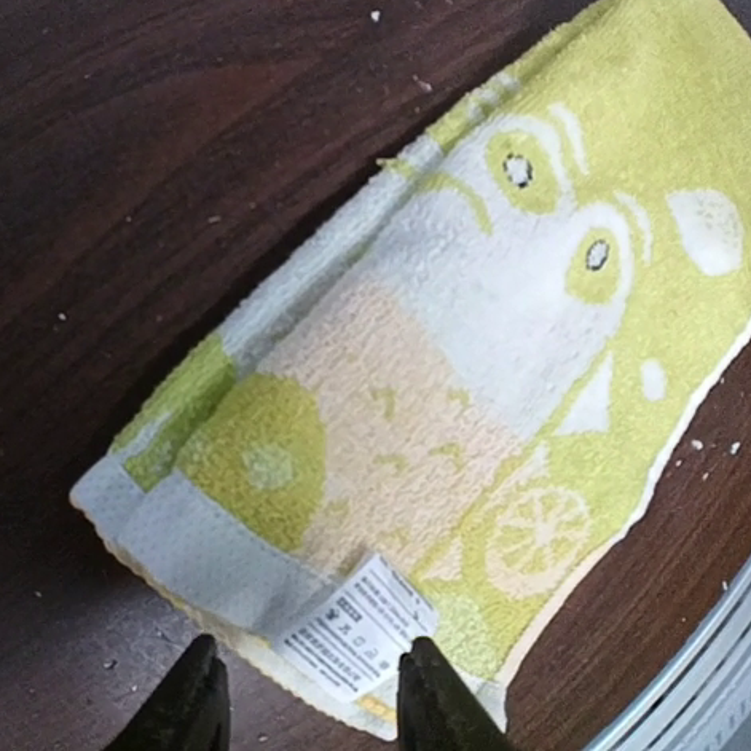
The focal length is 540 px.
Does the straight-line distance between the gripper's fingertips and the lemon towel at pixel (458, 391) exceed 10 cm?
Options: Yes | No
No
Is the white label within 4 cm of the gripper's fingertips in a straight line?
Options: No | Yes
Yes
